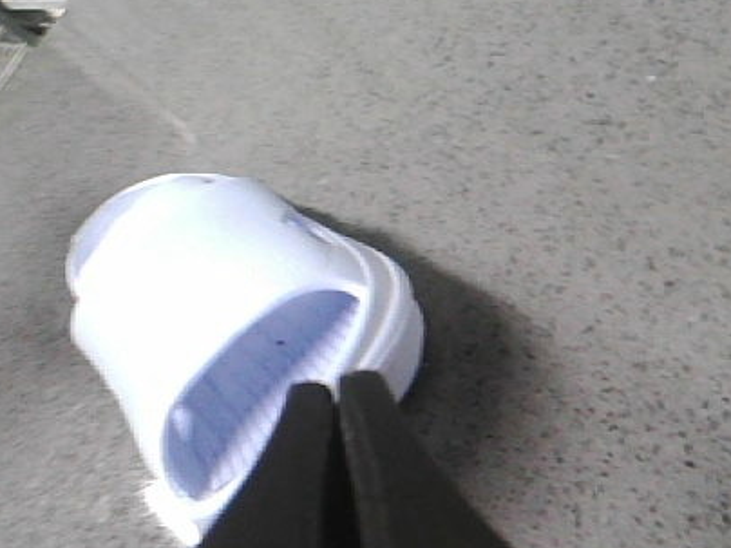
Question: Quick one: depth of the surface at x=26, y=80 in cm?
Answer: ~80.9 centimetres

Question: what depth is the surface at x=433, y=236 at
Report lengths in cm.
Answer: ~36.7 centimetres

Question: Which is nearer to the camera, would you say: the surface at x=449, y=536 or the surface at x=22, y=2?
Answer: the surface at x=449, y=536

Question: What distance is the surface at x=279, y=237 from the camera at in cm?
Answer: ~29.8 centimetres

Question: closest to cam between the surface at x=583, y=118 and the surface at x=4, y=387?
Answer: the surface at x=583, y=118

